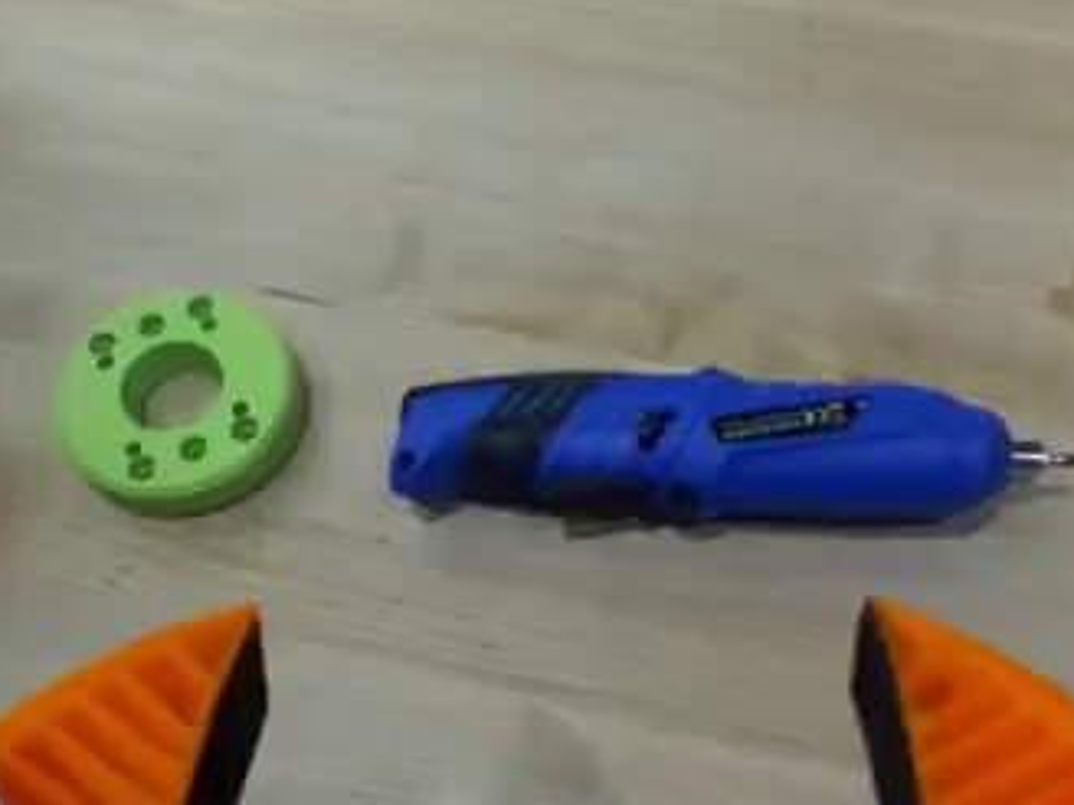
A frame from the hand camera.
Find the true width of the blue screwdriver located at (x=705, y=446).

5.0 cm

